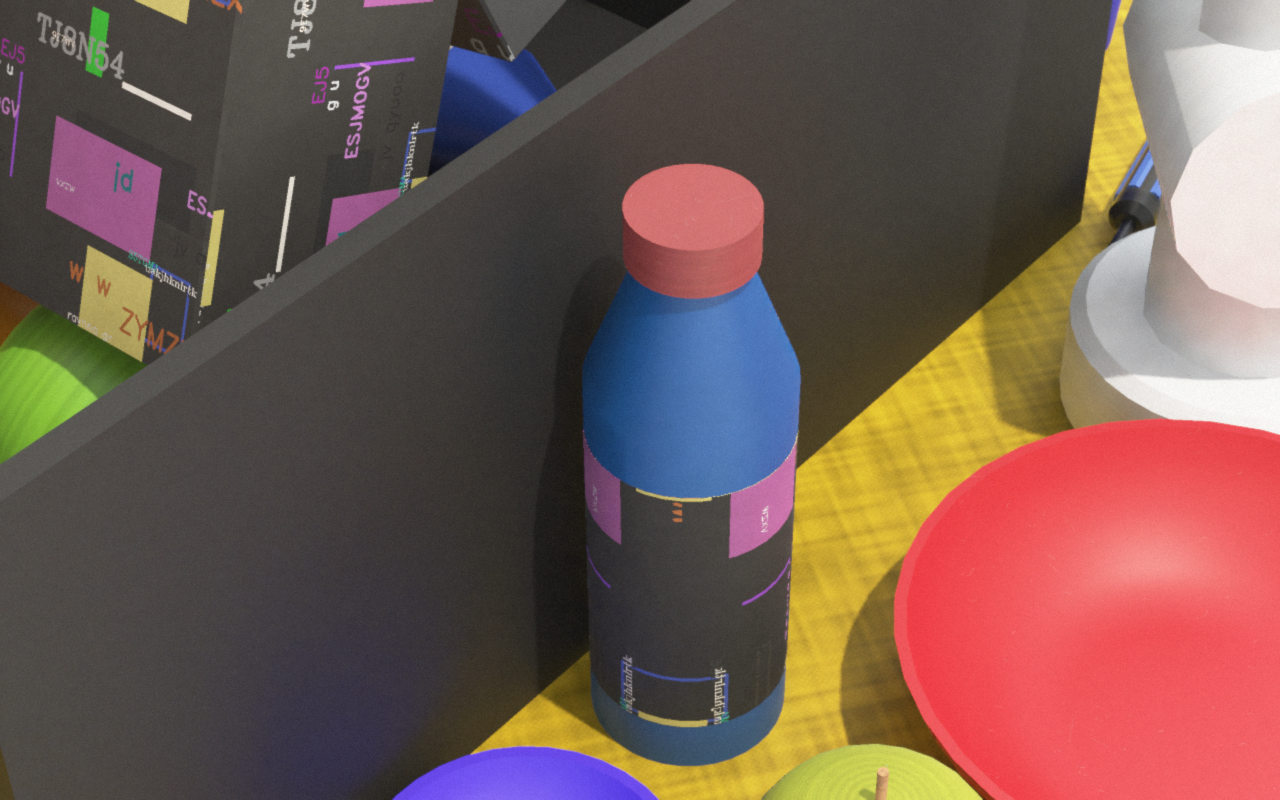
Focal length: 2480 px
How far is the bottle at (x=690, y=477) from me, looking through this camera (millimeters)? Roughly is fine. Along the camera's viewing axis, the bottle at (x=690, y=477) is 545 mm out.
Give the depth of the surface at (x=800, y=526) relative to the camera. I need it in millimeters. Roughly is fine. By my estimate, the surface at (x=800, y=526) is 673 mm from the camera.
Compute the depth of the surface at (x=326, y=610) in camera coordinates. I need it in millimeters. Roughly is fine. From the viewpoint of this photo, the surface at (x=326, y=610) is 536 mm away.
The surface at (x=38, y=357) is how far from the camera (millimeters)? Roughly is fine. The distance from the camera to the surface at (x=38, y=357) is 558 mm.
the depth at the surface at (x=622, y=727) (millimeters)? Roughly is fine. The depth of the surface at (x=622, y=727) is 611 mm.
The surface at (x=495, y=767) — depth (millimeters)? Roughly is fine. The distance between the lens and the surface at (x=495, y=767) is 593 mm.
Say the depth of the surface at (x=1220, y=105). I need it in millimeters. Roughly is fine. Seen from the camera, the surface at (x=1220, y=105) lies at a depth of 599 mm.
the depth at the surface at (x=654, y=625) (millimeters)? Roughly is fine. The image puts the surface at (x=654, y=625) at a depth of 579 mm.
